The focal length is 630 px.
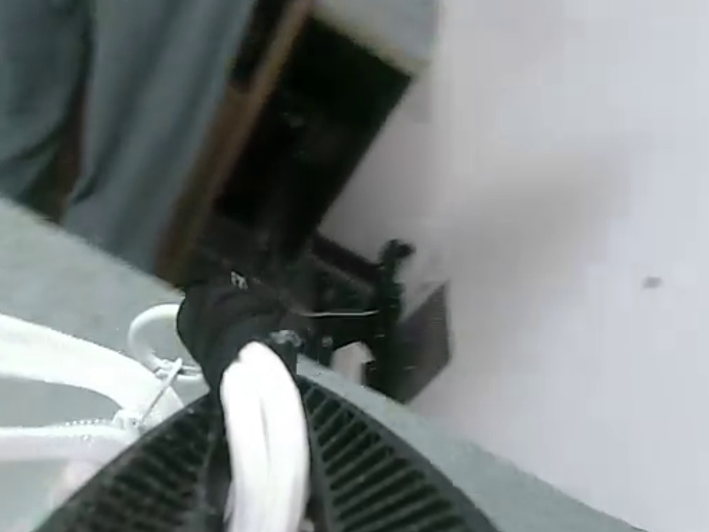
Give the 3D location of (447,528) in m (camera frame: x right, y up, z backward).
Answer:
(0.013, -0.037, -0.088)

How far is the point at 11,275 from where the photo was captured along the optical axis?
0.46 m

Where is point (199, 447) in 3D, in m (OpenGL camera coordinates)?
(-0.025, -0.030, -0.101)

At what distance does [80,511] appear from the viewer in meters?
0.09

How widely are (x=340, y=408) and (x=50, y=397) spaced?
380 millimetres

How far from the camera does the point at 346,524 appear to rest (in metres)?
0.09

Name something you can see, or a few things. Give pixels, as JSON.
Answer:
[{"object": "white wall", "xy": [598, 160]}, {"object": "zip pull ring", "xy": [159, 355]}]

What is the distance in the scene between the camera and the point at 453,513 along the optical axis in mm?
90

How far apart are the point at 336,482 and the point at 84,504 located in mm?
37

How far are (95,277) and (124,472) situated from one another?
441 millimetres

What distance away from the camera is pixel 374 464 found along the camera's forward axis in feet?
0.33

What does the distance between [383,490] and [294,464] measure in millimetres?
17

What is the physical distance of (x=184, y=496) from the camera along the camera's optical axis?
0.09 metres

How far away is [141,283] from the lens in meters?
0.52

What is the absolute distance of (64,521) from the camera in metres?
0.08
